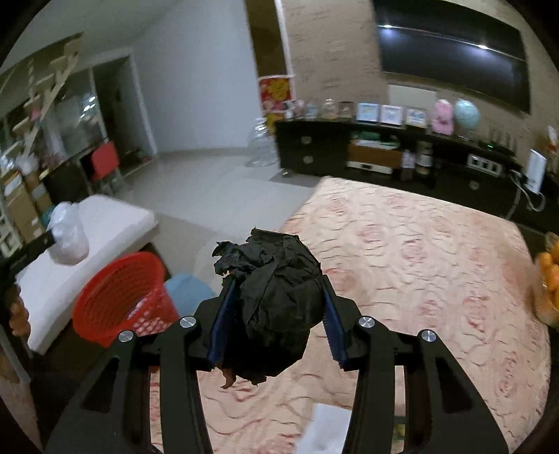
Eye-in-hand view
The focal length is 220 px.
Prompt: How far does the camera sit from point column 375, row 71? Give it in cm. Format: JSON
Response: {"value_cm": 113.6}

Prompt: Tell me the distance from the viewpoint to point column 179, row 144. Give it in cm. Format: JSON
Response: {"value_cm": 278.7}

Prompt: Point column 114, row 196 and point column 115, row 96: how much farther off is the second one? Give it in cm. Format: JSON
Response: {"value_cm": 68.7}

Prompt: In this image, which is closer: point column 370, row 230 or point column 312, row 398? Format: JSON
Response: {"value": "point column 312, row 398"}

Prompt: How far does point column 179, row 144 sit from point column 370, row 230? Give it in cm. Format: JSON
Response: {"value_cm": 315.3}

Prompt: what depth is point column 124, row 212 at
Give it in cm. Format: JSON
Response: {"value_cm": 59.5}

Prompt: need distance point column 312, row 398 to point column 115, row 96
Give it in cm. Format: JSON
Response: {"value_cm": 524.7}

